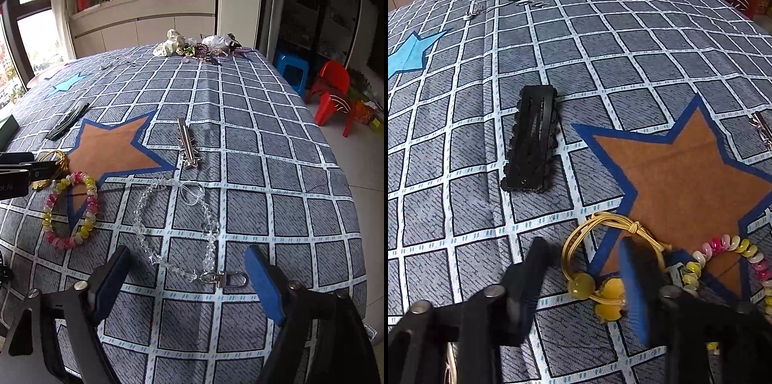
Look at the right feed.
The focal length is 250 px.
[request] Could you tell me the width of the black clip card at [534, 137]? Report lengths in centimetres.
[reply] 3.0 centimetres
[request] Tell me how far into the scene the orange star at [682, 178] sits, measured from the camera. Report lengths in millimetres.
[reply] 146 millimetres
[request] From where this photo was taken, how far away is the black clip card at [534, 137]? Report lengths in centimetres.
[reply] 15.5 centimetres
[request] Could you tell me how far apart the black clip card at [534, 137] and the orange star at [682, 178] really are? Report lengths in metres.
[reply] 0.096 metres
